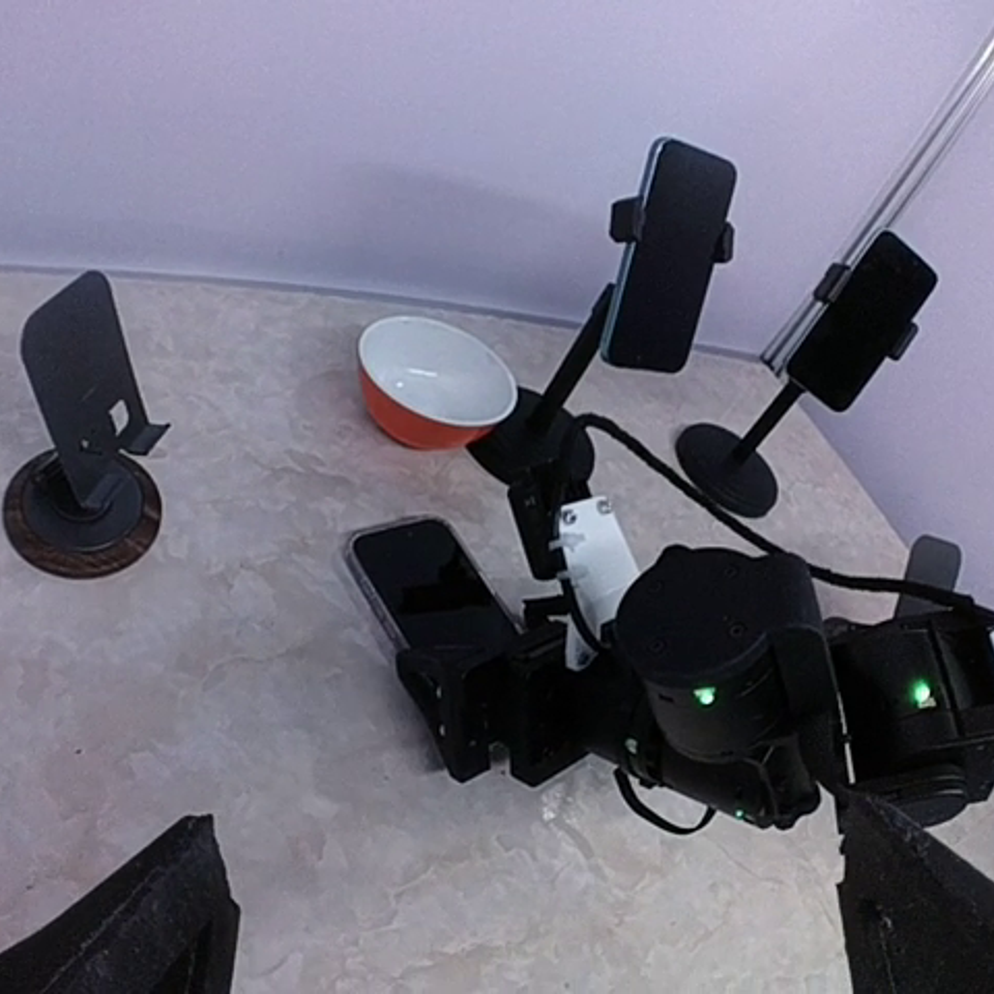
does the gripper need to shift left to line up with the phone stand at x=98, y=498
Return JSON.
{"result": true}
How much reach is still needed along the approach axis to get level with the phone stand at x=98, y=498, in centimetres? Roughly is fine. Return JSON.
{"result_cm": 22}
